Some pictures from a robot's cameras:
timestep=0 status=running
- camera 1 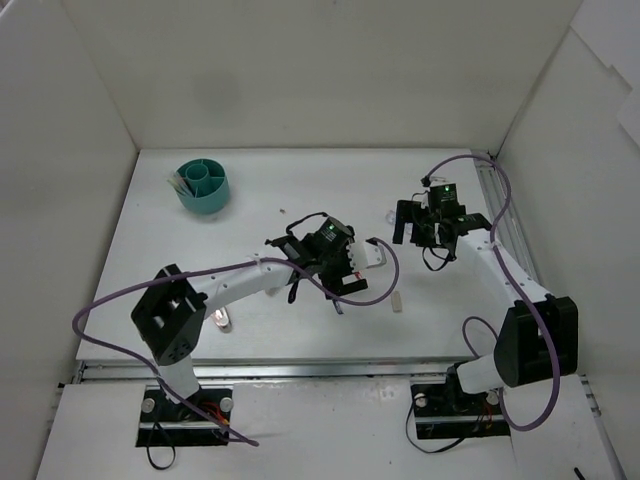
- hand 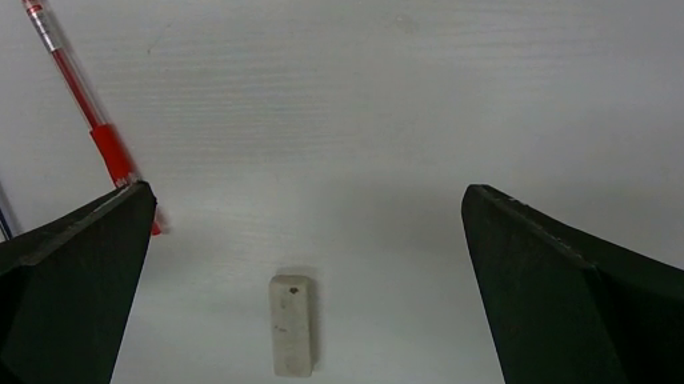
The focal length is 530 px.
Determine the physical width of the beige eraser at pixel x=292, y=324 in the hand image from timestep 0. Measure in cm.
2 centimetres
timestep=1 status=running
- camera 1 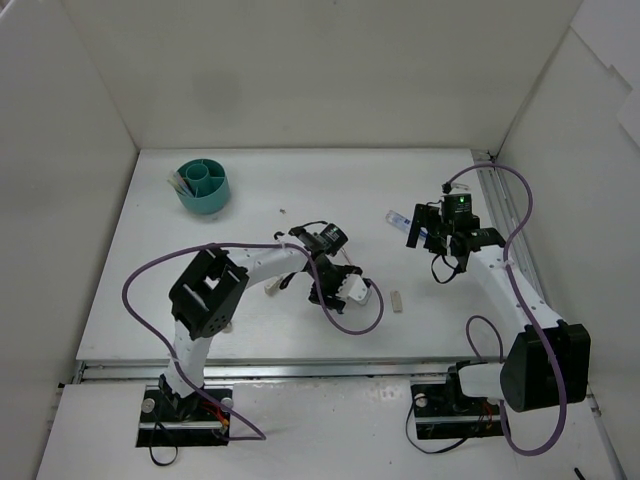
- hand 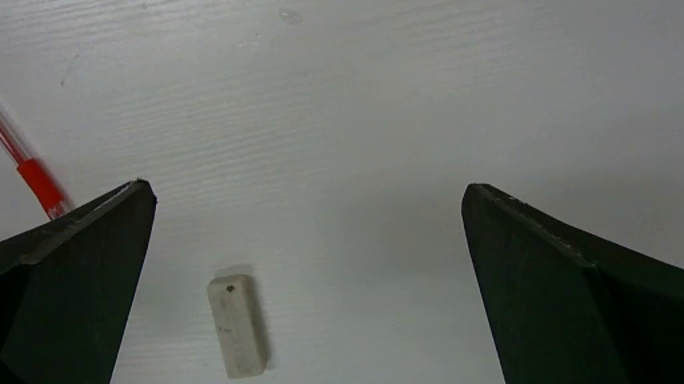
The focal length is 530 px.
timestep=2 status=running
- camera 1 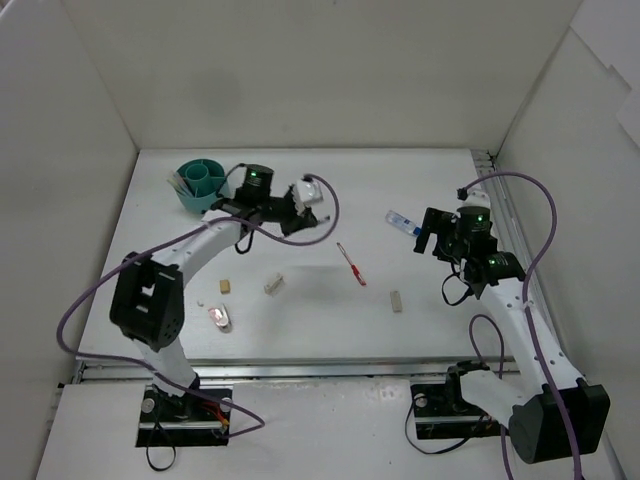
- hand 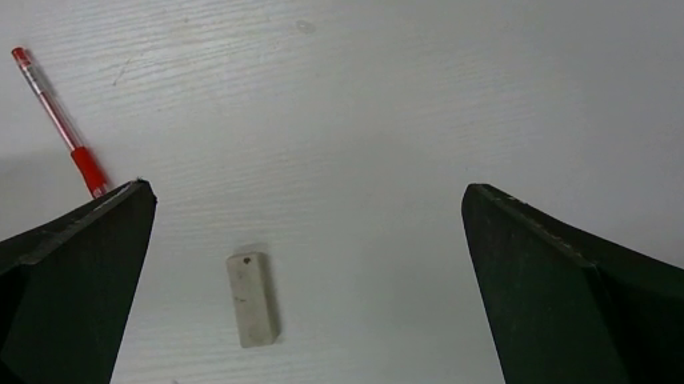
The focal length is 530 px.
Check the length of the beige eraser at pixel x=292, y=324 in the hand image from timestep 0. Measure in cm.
6 centimetres
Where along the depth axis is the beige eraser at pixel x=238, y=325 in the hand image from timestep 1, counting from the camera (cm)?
28 centimetres
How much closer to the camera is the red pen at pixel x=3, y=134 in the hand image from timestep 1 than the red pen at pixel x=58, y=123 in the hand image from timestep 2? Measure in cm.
6 centimetres
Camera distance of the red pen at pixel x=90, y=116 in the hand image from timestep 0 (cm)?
28 centimetres
